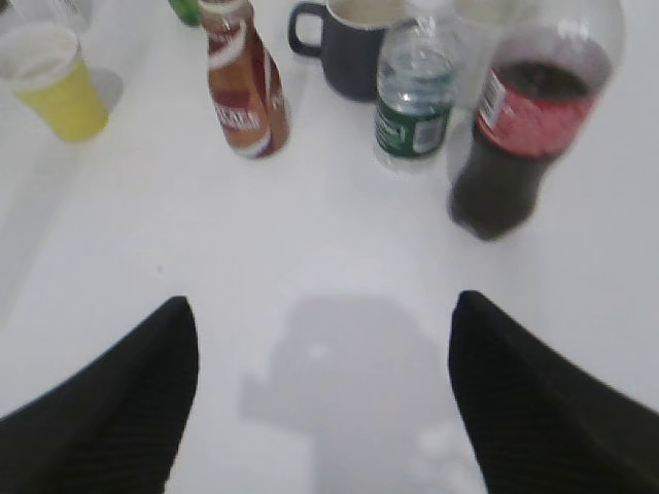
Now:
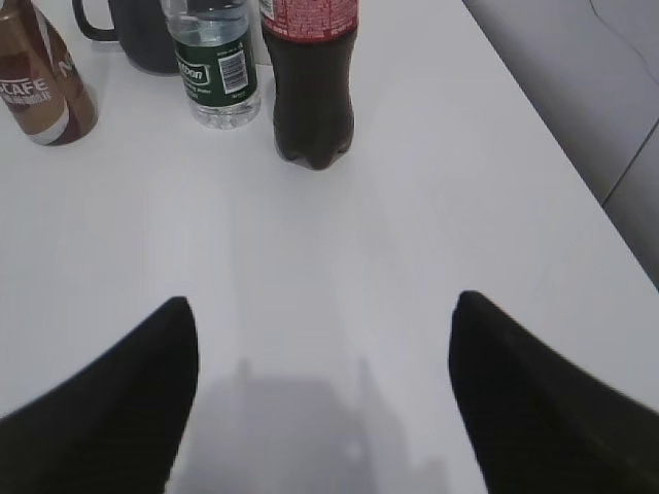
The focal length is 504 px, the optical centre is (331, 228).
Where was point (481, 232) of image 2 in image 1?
out of view
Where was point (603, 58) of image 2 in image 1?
out of view
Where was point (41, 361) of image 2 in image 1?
[243, 467]
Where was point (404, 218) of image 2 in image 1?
hidden
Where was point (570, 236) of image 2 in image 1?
out of view
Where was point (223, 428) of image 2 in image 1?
out of view
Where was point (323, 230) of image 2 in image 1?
hidden
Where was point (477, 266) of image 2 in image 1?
out of view
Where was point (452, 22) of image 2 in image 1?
out of view
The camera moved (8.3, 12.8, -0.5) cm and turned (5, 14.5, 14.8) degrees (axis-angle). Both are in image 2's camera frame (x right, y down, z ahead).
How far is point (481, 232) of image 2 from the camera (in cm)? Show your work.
Same point in image 1: out of view, so can't triangulate
Depth: about 36.9 cm
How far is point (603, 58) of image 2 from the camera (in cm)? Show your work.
Same point in image 1: out of view, so can't triangulate
Depth: about 42.2 cm
